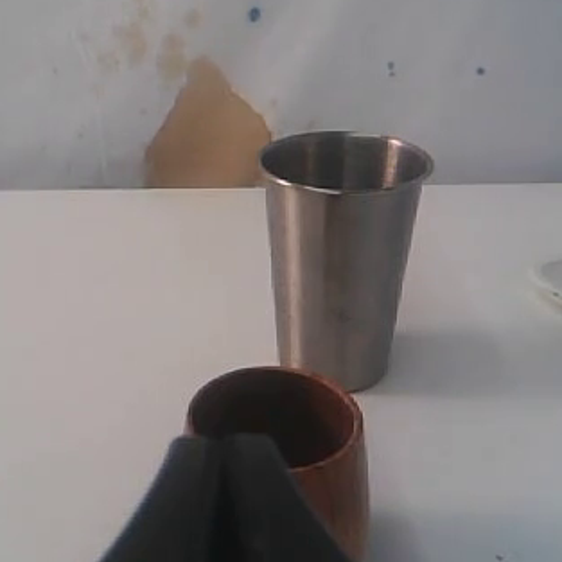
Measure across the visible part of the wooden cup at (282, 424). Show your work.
Physical size ≈ 7.3 cm
Edges: (220, 377), (367, 489)
Size in pixels = √((367 - 220)² + (489 - 377)²) = 185 px
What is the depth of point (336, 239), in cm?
43.3
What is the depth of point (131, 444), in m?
0.440
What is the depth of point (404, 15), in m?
0.696
